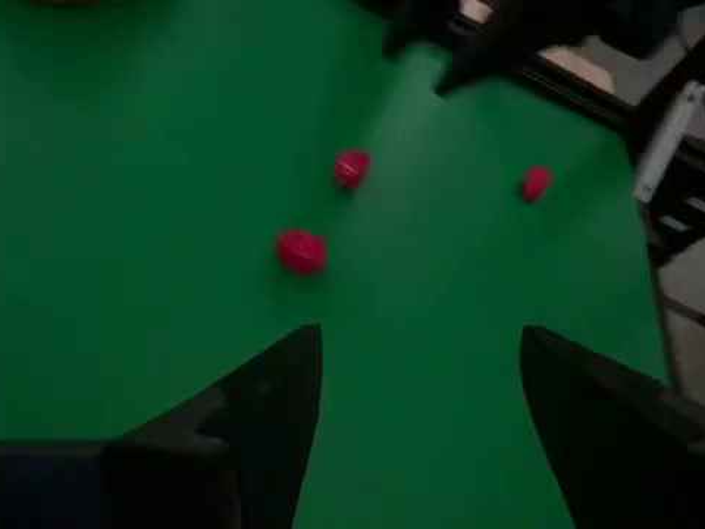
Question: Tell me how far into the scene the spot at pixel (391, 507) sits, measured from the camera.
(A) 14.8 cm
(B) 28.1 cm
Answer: B

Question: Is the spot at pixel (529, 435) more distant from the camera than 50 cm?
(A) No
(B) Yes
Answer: A

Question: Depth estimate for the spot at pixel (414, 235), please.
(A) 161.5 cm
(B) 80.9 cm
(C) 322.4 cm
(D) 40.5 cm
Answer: D

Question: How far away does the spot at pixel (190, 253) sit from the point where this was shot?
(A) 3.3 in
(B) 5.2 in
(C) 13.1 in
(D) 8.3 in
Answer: C

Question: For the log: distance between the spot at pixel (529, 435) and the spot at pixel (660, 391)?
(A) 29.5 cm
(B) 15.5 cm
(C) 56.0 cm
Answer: A

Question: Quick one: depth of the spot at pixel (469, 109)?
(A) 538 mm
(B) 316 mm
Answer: A

